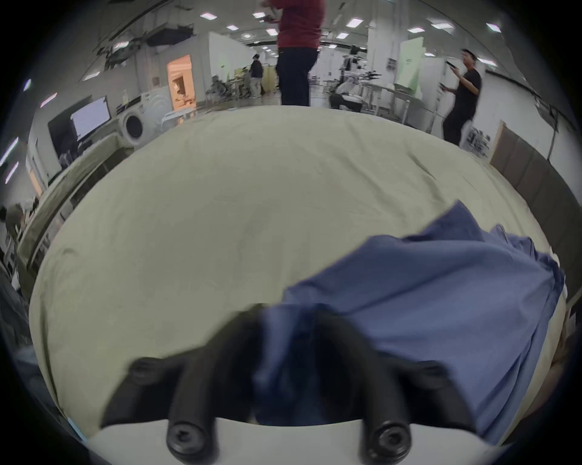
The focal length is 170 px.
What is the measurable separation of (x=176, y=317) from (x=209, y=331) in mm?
29

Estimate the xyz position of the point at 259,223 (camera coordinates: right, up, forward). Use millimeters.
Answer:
(-29, 9, 157)

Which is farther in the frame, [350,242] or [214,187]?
[214,187]

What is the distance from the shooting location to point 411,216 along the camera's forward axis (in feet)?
0.54

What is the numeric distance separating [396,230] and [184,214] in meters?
0.23

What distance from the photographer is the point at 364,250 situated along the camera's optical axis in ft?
0.46

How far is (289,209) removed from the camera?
0.561 ft

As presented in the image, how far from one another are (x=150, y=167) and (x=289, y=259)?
1.231 feet

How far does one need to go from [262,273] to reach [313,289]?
0.127ft

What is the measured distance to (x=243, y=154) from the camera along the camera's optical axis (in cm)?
26.6

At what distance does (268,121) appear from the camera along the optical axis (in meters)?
0.43

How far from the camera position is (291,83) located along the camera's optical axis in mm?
857

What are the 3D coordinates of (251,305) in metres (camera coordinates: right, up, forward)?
(-0.027, -0.049, 0.108)

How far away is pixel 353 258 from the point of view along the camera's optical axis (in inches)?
5.26

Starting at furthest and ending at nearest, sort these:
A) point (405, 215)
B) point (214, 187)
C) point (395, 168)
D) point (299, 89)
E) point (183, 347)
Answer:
1. point (299, 89)
2. point (395, 168)
3. point (214, 187)
4. point (405, 215)
5. point (183, 347)

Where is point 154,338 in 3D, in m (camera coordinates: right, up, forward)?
(-0.100, -0.077, 0.084)

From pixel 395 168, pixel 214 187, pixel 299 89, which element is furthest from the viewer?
pixel 299 89

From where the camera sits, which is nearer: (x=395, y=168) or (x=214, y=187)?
(x=214, y=187)

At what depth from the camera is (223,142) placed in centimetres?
32.0

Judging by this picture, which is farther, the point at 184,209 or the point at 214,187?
the point at 214,187

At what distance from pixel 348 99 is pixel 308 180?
377.9cm

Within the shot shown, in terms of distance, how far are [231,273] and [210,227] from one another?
0.06m

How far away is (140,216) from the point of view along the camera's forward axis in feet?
0.56
